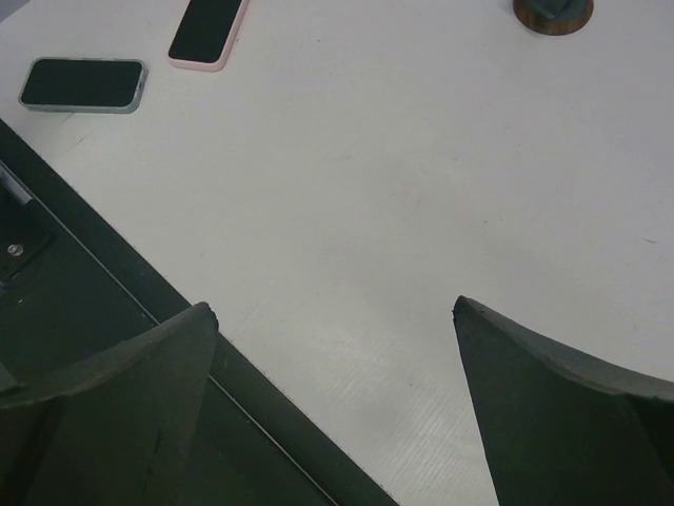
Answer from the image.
Q1. If you stretched a string from the dark phone located at 83,85 straight to the pink phone located at 209,30, how long would it be? Report lengths in centimetres.
A1. 16.9 centimetres

Q2. What's the overall length of the dark phone located at 83,85? Report lengths in centimetres.
A2. 15.2 centimetres

